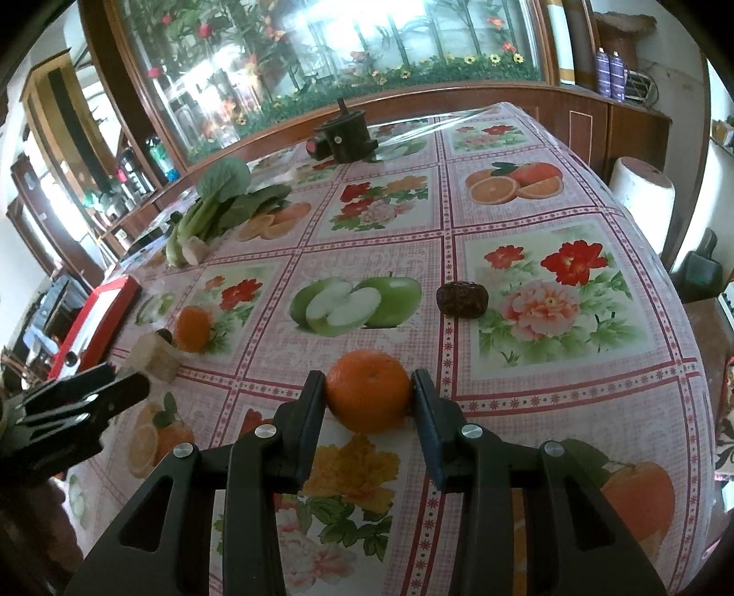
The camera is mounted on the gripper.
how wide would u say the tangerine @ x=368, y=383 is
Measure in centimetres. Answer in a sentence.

Edge to edge, the tangerine @ x=368, y=383 spans 3.4 cm.

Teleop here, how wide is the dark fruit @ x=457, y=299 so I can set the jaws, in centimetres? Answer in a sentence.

The dark fruit @ x=457, y=299 measures 1.8 cm across.

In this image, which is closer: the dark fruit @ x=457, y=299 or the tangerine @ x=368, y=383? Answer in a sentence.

Measured from the camera, the closer of the dark fruit @ x=457, y=299 and the tangerine @ x=368, y=383 is the tangerine.

